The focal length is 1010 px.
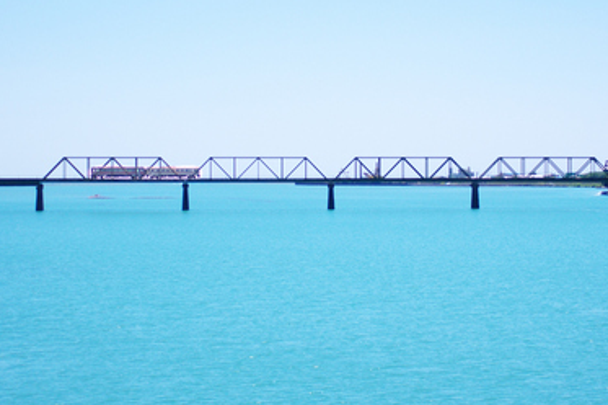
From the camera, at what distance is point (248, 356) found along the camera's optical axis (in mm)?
41144

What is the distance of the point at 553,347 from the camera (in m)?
43.3

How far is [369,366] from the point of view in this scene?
127ft

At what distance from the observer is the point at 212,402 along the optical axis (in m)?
32.5

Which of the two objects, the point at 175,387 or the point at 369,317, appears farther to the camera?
the point at 369,317

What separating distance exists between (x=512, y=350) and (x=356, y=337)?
7.44 metres

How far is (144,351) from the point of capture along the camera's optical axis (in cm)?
4246

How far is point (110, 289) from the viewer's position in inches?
2683

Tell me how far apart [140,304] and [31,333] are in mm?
12551

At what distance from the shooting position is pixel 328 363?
3945 cm

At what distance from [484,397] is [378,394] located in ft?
11.4

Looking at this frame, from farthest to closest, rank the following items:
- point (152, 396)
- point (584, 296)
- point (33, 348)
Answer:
1. point (584, 296)
2. point (33, 348)
3. point (152, 396)

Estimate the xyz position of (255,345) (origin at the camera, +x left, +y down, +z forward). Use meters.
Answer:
(2.13, 6.24, 44.17)

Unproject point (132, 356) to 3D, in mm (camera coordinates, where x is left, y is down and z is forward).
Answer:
(6956, 6268, 41216)

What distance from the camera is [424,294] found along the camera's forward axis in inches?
2522

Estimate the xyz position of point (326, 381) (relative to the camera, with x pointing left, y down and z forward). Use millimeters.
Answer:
(-815, 6321, 35731)

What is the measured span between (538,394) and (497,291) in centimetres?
3267

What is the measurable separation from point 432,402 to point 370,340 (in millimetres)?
13137

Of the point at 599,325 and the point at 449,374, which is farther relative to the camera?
the point at 599,325

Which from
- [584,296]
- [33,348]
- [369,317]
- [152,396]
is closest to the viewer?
[152,396]

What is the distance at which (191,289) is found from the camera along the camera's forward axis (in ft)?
223

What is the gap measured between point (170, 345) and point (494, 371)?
14568 millimetres
